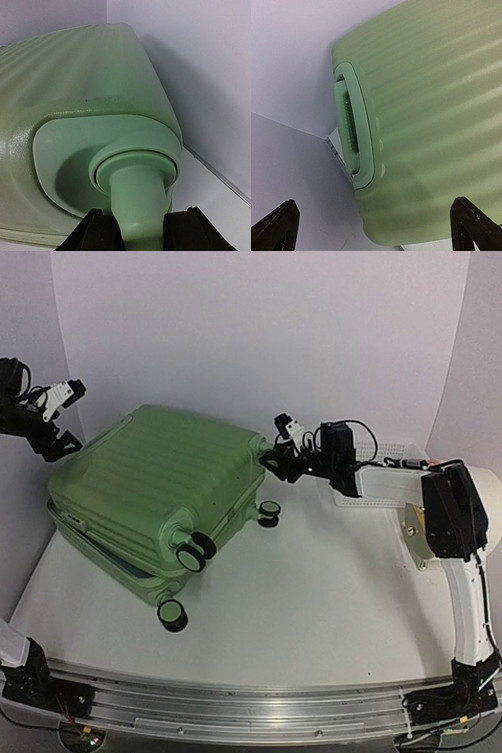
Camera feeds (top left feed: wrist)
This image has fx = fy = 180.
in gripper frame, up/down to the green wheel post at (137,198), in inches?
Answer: It's 1.1 inches up.
